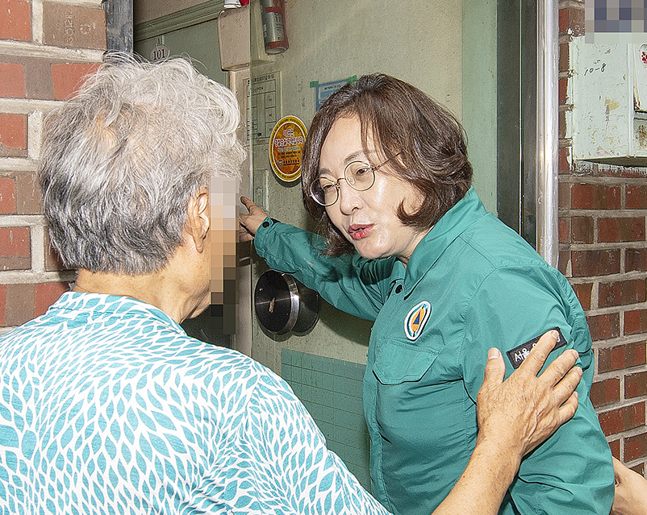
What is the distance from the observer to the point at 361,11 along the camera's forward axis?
3.40 metres

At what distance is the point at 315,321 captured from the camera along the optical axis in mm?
3594

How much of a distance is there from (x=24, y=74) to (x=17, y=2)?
0.41 ft

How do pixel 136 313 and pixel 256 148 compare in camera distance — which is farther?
pixel 256 148

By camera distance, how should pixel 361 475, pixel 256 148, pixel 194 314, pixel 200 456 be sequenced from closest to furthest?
pixel 200 456, pixel 194 314, pixel 361 475, pixel 256 148

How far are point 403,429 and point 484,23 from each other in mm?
1510

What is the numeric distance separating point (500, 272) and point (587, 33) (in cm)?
119

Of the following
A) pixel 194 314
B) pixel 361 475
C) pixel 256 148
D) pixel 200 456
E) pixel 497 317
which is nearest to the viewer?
pixel 200 456

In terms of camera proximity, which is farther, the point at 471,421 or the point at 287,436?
the point at 471,421

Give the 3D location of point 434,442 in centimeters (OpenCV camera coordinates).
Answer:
(22, 37, 181)

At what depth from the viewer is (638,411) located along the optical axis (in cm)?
279

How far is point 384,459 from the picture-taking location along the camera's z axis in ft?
6.43

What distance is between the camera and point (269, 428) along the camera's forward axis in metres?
1.20

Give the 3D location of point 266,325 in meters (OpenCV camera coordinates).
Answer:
(-0.20, 0.26, 3.54)

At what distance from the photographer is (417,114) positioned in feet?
6.33

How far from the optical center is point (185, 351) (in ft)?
4.05

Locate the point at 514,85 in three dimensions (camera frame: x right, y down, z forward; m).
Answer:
(0.57, -0.51, 2.70)

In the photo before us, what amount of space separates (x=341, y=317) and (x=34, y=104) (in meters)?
1.84

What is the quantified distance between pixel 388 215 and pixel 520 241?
0.95ft

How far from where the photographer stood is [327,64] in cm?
357

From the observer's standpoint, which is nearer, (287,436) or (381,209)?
(287,436)

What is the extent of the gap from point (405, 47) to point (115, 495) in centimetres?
232

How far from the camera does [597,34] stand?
2.58 m
